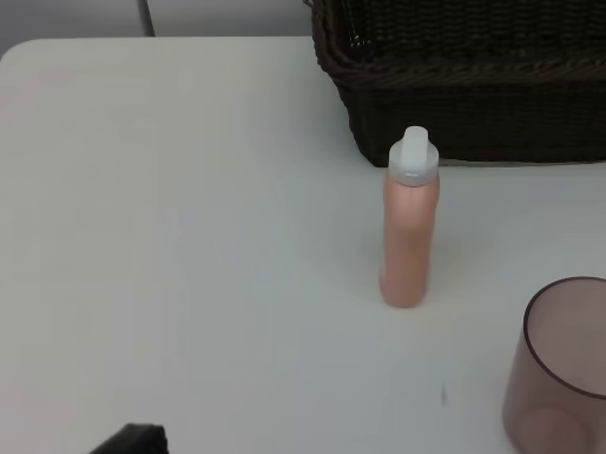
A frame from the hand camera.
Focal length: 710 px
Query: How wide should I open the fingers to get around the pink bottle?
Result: 3 cm.
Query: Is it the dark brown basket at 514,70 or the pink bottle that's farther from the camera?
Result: The dark brown basket.
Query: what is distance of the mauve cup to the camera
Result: 39 cm.
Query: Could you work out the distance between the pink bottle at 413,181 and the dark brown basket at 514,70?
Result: 13 cm.
